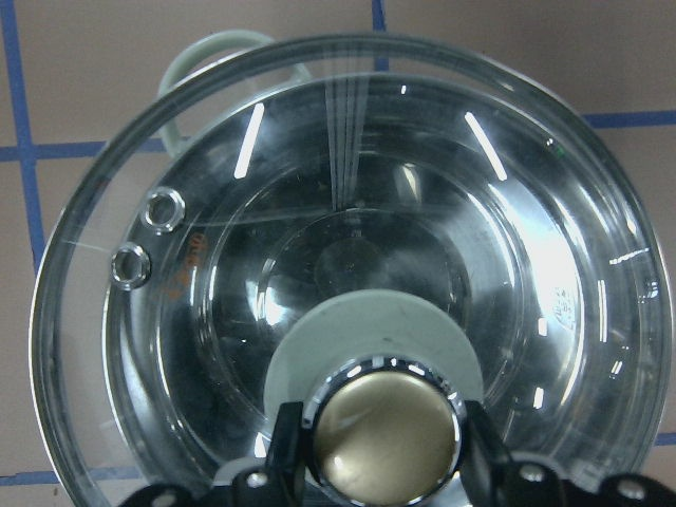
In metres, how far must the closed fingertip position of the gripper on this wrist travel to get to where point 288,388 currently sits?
0.04

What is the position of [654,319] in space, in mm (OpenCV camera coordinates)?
(128, 28, 200)

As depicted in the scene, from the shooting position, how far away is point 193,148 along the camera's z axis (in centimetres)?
20.0

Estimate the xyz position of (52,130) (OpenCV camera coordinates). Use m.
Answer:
(-0.195, -0.082, 0.326)

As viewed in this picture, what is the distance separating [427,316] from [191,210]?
0.363ft

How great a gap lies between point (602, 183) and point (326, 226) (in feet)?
0.40

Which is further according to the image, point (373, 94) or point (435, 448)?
point (373, 94)

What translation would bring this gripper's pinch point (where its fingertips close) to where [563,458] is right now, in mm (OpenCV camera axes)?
(86, 33, 55)

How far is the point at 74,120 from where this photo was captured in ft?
1.07

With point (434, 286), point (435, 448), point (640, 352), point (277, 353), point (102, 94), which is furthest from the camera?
point (102, 94)

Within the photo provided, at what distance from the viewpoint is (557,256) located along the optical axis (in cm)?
22.2

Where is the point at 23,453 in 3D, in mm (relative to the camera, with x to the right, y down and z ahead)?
(-234, 148, 357)

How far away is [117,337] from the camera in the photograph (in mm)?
209

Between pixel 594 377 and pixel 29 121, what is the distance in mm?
368

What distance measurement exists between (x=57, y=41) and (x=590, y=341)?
1.187ft

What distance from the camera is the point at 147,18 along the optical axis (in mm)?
317

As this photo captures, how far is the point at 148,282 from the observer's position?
213 millimetres

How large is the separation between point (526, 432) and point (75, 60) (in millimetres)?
349

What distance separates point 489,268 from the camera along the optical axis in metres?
0.24

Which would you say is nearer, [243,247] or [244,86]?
[244,86]

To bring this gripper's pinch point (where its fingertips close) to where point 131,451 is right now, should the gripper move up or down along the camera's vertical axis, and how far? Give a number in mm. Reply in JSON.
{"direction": "down", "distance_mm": 28}

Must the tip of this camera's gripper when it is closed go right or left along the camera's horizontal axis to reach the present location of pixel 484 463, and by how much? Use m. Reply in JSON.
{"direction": "right", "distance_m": 0.024}

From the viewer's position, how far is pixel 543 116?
0.652 feet

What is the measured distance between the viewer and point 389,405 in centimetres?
14.6

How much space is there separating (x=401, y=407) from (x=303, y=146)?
12.2 centimetres

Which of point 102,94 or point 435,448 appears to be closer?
point 435,448

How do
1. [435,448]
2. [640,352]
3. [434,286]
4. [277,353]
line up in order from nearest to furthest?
[435,448], [277,353], [640,352], [434,286]
